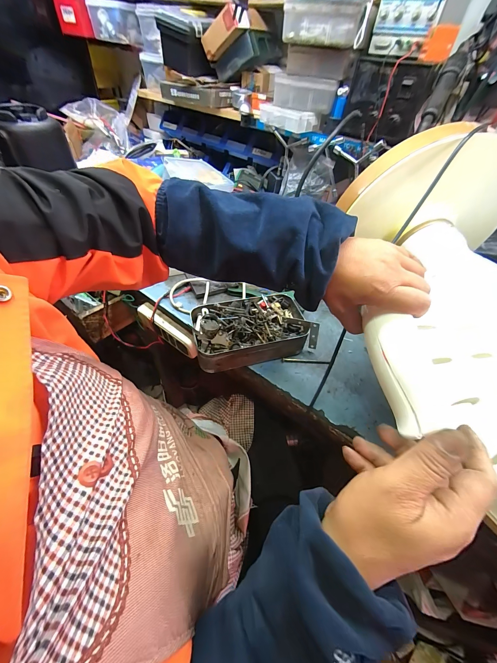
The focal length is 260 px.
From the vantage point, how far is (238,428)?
587 mm

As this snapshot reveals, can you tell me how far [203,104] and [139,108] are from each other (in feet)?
1.99

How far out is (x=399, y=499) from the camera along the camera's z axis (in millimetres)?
177

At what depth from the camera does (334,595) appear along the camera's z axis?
0.17 metres

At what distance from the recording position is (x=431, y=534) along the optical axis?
0.17m

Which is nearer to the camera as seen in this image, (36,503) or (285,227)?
(36,503)

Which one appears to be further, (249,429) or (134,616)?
(249,429)

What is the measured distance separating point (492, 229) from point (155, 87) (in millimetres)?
1240

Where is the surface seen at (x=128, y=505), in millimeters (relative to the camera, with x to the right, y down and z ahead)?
(-100, 144, 212)

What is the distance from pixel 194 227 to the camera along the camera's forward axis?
0.977 feet

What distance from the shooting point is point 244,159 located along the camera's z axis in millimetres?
997

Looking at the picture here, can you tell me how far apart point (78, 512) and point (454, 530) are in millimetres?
247

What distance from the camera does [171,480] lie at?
27.5 cm

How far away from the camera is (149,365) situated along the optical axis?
3.718 ft

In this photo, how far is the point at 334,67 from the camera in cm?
58.8

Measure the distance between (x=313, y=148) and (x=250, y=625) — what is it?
90.2cm

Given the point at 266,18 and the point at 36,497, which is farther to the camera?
the point at 266,18

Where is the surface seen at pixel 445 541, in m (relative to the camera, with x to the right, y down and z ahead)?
(0.131, 0.139, 0.169)

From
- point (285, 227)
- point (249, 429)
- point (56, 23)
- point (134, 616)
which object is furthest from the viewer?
point (56, 23)

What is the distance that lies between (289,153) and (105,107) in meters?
1.11

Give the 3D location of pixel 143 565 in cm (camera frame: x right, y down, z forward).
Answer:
(-8.1, 18.0, 19.6)

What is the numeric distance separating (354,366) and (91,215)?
46.9 cm

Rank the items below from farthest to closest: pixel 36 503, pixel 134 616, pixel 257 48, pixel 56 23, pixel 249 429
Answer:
pixel 56 23 > pixel 257 48 > pixel 249 429 > pixel 134 616 > pixel 36 503
